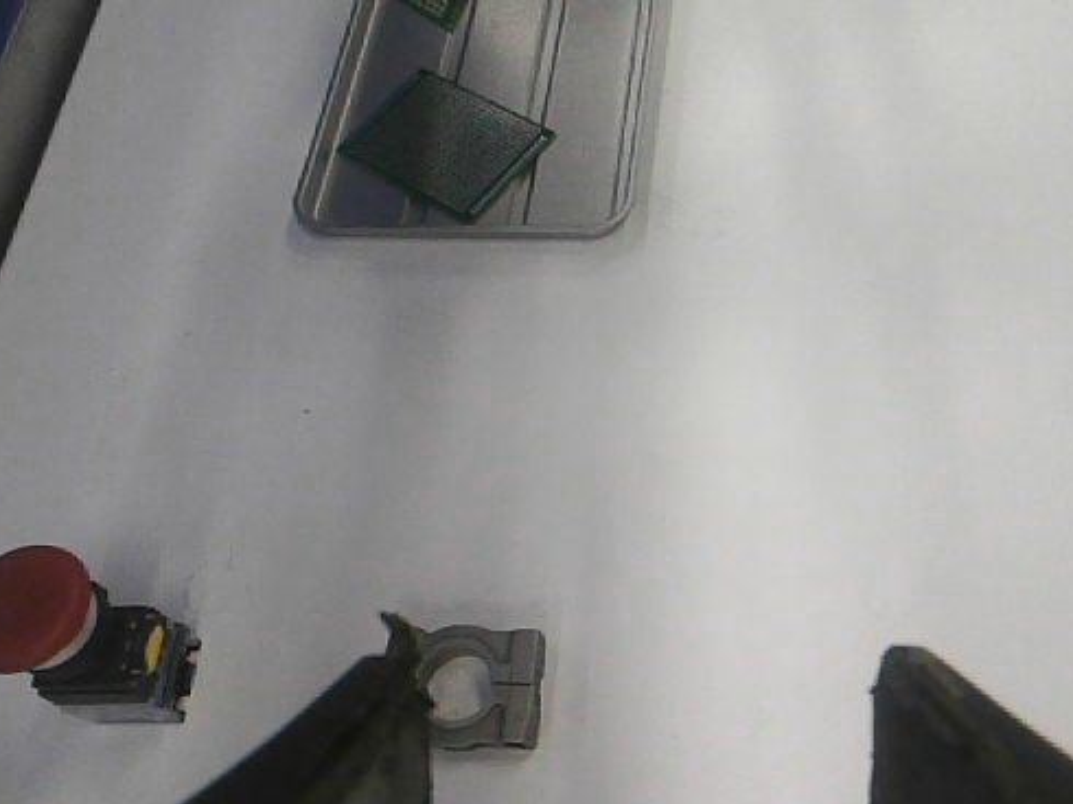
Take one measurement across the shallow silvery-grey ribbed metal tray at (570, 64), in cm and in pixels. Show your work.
Real size ≈ 14.6 cm
Opposite edges: (320, 118), (647, 118)
Size in pixels = 647 - 320 = 327 px
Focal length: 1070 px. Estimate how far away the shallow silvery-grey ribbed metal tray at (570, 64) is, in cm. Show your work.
Distance from the camera = focal length · real size / size in pixels = 1070 · 14.6 / 327 = 47.8 cm
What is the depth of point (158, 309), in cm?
45.3
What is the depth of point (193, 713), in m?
0.368
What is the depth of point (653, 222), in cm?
44.7
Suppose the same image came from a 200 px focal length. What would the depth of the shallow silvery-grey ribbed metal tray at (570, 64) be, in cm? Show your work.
Distance from the camera = focal length · real size / size in pixels = 200 · 14.6 / 327 = 8.9 cm
